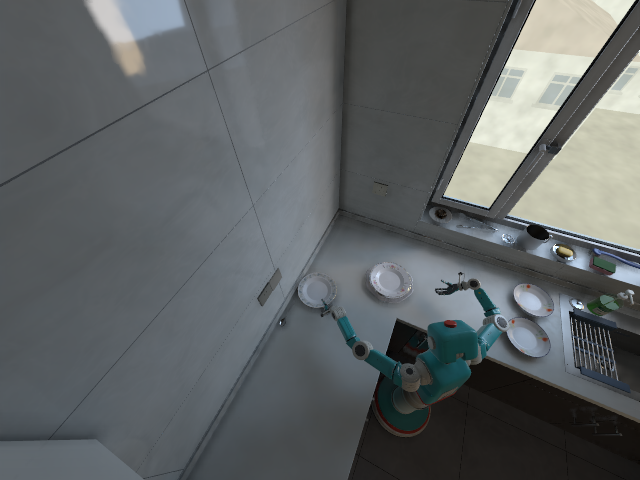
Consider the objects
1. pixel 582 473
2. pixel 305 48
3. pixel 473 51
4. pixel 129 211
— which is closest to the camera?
pixel 129 211

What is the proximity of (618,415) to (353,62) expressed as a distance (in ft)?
6.706

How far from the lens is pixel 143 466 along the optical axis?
781 mm

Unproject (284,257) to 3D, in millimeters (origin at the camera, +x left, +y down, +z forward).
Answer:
(174, 86, 1248)

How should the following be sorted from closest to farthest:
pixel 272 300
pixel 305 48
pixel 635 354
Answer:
pixel 305 48, pixel 272 300, pixel 635 354

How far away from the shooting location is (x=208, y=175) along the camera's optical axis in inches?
25.00

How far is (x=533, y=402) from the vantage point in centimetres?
149.9

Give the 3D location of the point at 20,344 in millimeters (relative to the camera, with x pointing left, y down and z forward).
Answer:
(469, 163, 399)

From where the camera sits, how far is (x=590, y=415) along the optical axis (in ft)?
4.327

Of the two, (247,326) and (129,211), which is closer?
(129,211)

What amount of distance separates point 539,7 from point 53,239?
1330.9 centimetres

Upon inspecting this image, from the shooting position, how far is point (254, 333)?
122.0 cm

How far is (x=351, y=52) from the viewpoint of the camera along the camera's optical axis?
109.7 cm

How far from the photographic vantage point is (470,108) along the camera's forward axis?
119.9 centimetres

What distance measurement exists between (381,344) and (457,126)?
1.103 m

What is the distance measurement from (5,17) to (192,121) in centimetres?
27.0

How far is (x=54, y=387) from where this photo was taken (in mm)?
467

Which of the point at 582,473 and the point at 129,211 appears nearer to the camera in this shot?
the point at 129,211

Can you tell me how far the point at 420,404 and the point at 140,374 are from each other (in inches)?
50.98

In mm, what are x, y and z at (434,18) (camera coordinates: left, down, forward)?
(-406, -786, 906)

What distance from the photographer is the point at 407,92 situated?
1.116 m

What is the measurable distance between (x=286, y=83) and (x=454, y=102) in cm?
72.2

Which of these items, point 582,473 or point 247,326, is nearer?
point 247,326
